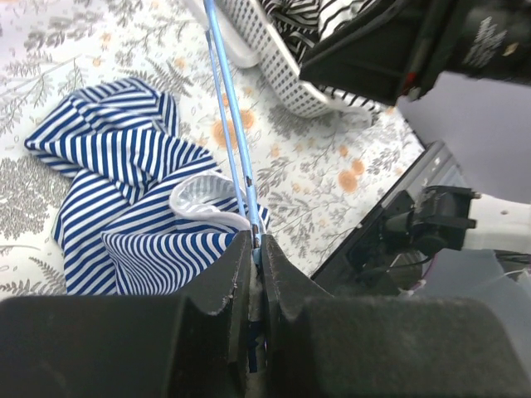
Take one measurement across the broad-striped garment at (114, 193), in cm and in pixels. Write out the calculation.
Physical size ≈ 17.3 cm
Edges: (59, 210), (216, 164)
Size in the image = √((216 - 59)² + (210 - 164)²) = 164 px
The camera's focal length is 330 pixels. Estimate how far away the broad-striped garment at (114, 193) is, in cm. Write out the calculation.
Depth = focal length · physical size / size in the image = 330 · 17.3 / 164 = 34.8 cm
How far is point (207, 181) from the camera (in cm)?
36.5
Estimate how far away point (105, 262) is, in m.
0.324
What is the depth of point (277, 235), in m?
0.460
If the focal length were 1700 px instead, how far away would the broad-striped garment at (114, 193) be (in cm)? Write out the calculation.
Depth = focal length · physical size / size in the image = 1700 · 17.3 / 164 = 179.3 cm
